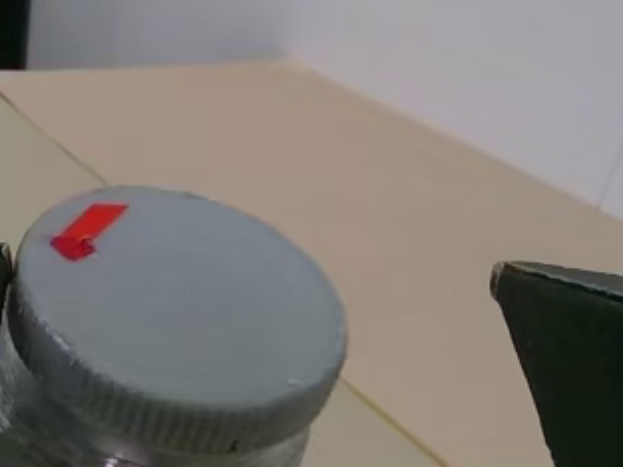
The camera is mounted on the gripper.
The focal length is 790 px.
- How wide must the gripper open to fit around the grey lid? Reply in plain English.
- The breadth of the grey lid is about 41mm.
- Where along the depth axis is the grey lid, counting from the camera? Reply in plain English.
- The grey lid sits 97mm from the camera.
